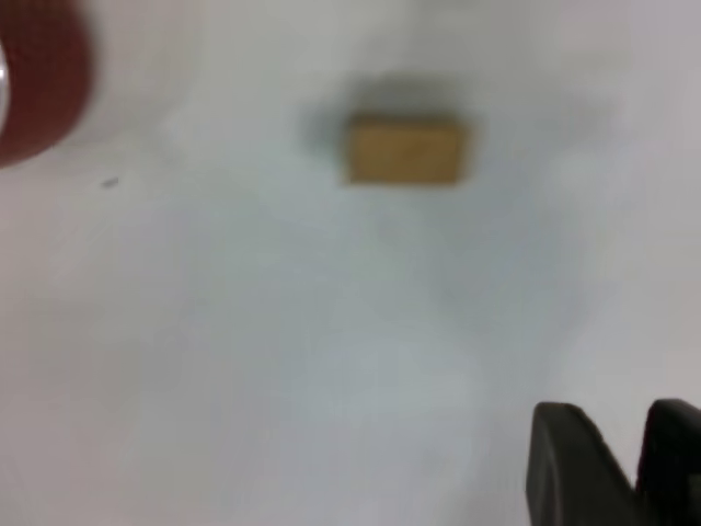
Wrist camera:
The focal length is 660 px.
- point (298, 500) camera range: 44.6 cm
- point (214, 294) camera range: 40.0 cm
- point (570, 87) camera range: 36.1 cm
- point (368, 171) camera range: 34.6 cm
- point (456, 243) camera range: 39.2 cm
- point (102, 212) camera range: 38.4 cm
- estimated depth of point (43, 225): 38.6 cm
